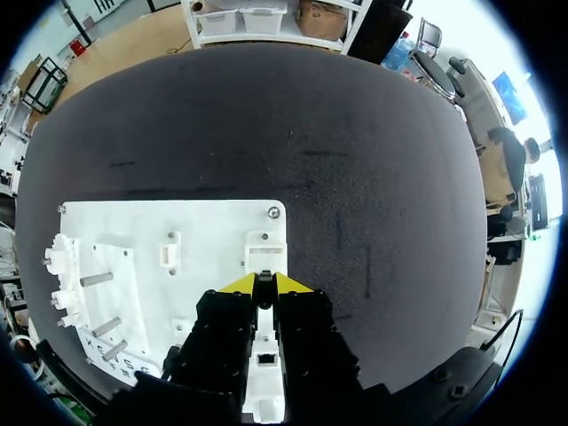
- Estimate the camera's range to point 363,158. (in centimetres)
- 17.3 cm
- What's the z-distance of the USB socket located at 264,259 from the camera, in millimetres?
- 124 mm
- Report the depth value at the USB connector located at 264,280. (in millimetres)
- 103 mm
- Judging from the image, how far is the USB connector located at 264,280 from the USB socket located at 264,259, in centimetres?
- 2.2 cm
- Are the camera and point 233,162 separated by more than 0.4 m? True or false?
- false
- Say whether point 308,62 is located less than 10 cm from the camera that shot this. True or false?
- false
